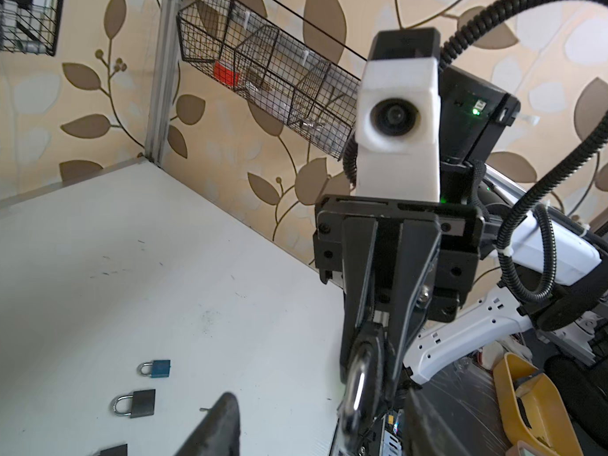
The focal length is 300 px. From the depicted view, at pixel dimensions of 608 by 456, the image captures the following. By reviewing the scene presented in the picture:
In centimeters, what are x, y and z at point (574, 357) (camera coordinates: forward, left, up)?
(104.9, -105.2, -47.1)

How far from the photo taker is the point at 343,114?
639 mm

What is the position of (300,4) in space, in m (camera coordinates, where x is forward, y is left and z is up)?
(0.621, 0.005, 0.425)

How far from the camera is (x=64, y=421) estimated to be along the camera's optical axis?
0.39 metres

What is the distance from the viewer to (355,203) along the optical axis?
6.86 inches

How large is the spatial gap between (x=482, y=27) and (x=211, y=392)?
1.728 feet

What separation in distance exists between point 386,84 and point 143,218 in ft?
2.25

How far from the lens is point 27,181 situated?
628mm

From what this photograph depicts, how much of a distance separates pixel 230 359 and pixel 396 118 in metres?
0.50

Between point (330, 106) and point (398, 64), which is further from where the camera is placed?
point (330, 106)

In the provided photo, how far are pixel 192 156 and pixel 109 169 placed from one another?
200mm

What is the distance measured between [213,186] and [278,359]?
1.722 feet

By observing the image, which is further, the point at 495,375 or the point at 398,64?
the point at 495,375

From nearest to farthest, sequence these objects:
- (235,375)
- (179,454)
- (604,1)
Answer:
1. (179,454)
2. (604,1)
3. (235,375)

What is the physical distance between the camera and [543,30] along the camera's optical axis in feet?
1.62

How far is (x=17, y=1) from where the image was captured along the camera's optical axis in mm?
339

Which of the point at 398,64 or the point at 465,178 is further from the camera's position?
the point at 465,178

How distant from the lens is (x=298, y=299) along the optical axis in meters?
0.69

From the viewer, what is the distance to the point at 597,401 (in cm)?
95.1

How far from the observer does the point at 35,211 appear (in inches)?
23.41

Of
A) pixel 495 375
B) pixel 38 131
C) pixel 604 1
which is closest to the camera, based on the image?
pixel 604 1

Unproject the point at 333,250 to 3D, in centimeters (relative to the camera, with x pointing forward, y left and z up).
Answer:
(19.1, -2.0, -1.4)

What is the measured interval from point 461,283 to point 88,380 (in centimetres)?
50.0
